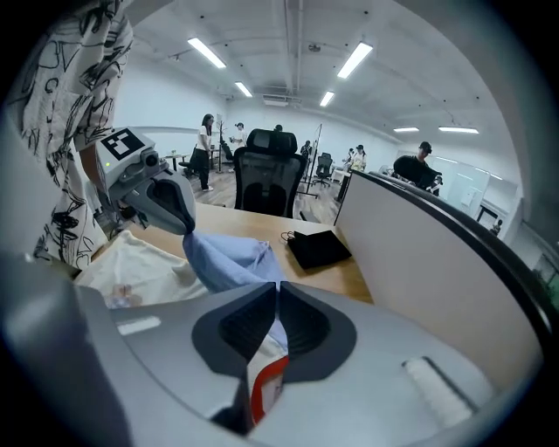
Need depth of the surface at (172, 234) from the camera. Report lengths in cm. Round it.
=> 35 cm
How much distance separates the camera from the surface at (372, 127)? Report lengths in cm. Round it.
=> 395 cm
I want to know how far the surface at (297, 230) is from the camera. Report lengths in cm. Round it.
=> 49 cm
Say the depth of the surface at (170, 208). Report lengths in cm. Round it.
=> 14 cm
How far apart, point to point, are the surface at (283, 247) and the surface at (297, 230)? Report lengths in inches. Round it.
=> 5 in
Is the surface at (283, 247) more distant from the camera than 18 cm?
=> yes
